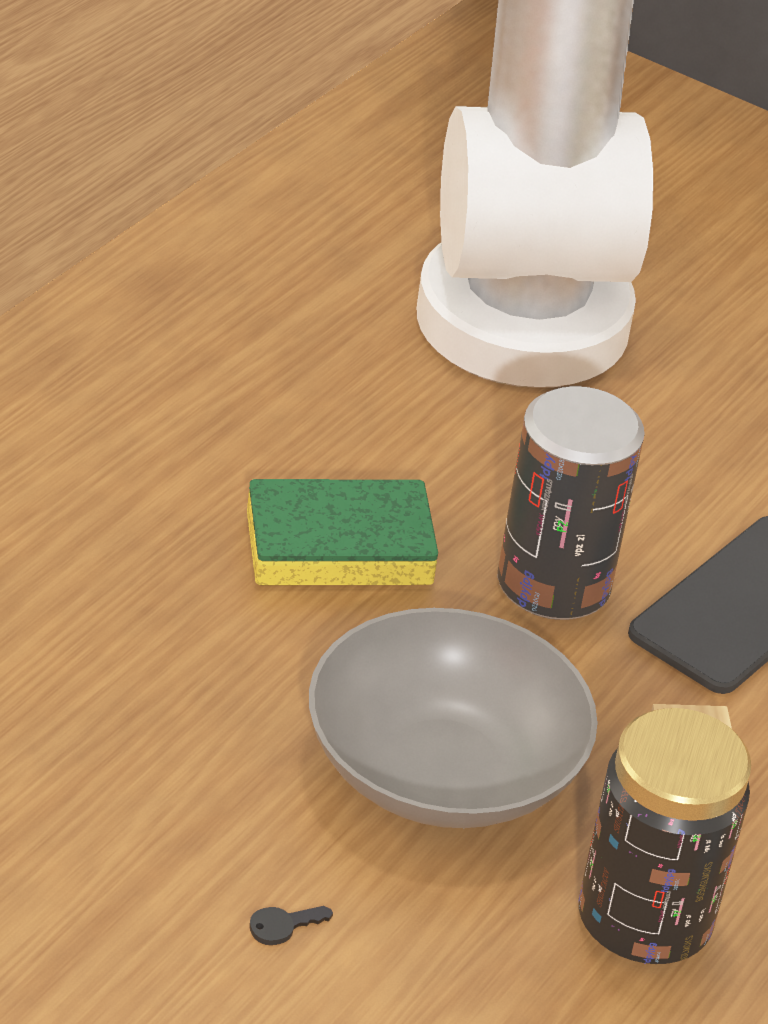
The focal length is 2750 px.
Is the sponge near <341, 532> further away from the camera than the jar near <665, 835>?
Yes.

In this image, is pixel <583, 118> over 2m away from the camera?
No.

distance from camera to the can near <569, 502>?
I'd estimate 1.49m.

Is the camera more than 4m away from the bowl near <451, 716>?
No.

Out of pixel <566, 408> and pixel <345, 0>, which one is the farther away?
My answer is pixel <345, 0>.

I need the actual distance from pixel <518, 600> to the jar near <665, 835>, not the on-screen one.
I'd say 0.28m.

